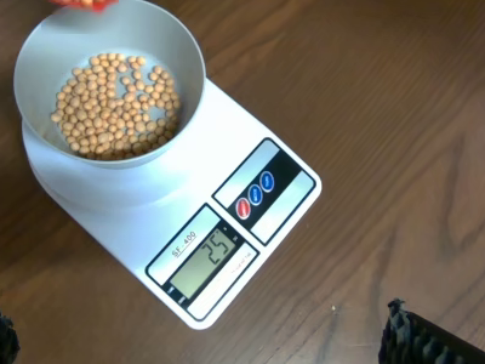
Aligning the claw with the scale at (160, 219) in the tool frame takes 3 cm to the left and 7 cm down.
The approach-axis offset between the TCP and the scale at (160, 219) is 18 cm.
